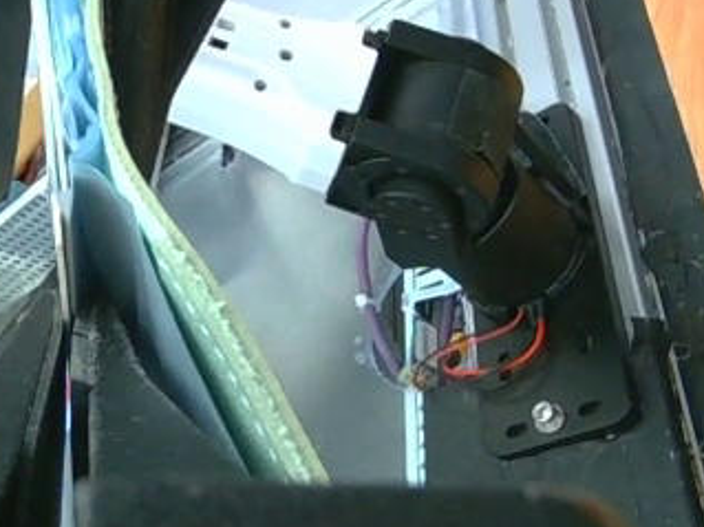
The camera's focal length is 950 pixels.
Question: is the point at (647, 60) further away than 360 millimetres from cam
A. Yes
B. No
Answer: A

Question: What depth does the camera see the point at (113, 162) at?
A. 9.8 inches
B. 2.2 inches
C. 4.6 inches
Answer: C

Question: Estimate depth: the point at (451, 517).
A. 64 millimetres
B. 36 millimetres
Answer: B

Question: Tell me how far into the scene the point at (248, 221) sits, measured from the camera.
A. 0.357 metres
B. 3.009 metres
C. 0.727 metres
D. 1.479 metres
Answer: C

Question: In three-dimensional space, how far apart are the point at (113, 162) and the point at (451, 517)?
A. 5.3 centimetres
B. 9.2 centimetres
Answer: B

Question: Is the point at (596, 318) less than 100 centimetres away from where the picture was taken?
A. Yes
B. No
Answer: A

